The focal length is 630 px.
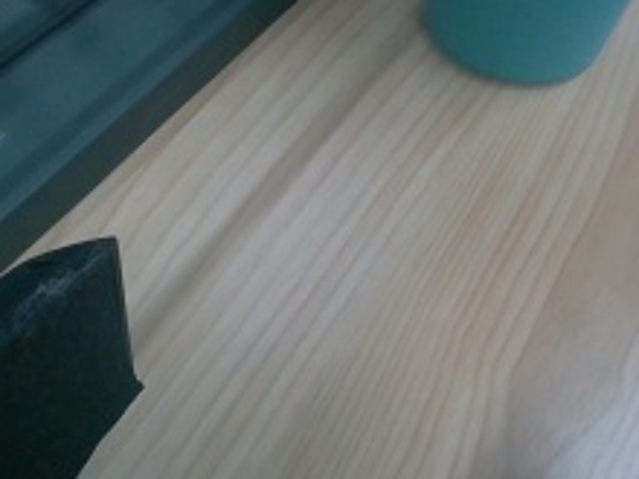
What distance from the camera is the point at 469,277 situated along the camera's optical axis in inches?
6.04

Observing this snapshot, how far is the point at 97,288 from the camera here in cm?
8.1

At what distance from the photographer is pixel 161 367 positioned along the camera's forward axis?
0.465ft

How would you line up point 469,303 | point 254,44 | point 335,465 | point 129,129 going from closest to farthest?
point 335,465, point 469,303, point 129,129, point 254,44

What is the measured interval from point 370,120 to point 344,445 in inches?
3.69

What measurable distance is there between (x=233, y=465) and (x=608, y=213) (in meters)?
0.11

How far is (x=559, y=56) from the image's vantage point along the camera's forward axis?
17.8cm

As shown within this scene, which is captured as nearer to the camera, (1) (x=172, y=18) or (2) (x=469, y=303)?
(2) (x=469, y=303)

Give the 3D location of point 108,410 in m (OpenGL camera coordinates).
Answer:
(-0.027, -0.022, -0.084)

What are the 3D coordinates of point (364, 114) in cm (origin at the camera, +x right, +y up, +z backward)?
(1.3, 3.6, -18.4)

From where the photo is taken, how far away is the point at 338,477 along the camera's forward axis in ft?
0.42

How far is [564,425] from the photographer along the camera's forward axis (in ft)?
0.43

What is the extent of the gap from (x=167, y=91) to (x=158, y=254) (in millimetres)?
48

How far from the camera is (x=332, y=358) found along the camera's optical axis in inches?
5.60

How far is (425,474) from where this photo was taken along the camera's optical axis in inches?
5.04

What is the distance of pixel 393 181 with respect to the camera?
0.17m

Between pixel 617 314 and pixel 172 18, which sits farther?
pixel 172 18

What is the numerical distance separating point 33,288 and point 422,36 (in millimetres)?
163

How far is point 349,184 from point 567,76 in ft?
0.26

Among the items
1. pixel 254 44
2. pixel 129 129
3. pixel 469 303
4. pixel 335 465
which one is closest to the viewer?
pixel 335 465

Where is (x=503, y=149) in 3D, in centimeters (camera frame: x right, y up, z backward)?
(5.3, 2.6, -17.6)
